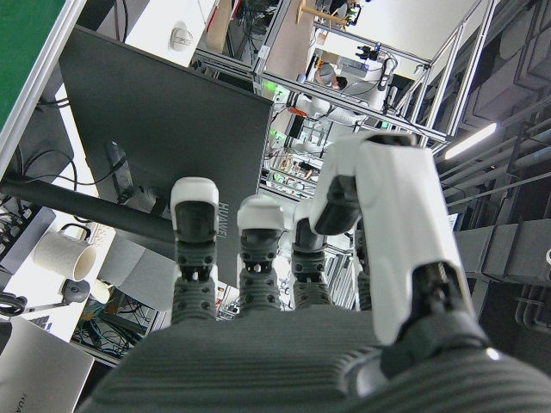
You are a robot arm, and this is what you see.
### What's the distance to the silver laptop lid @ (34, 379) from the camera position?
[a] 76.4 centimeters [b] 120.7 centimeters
[a] 76.4 centimeters

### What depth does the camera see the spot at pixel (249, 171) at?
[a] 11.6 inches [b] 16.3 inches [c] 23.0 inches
[c] 23.0 inches

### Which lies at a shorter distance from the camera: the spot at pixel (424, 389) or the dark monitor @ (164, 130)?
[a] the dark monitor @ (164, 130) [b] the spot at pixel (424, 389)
[b] the spot at pixel (424, 389)

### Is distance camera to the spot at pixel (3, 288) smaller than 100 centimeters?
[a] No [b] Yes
[b] Yes

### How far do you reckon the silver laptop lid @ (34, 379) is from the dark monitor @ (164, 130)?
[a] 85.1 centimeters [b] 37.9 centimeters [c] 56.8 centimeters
[c] 56.8 centimeters

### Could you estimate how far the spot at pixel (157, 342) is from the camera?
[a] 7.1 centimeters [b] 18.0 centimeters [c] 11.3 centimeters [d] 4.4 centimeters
[c] 11.3 centimeters

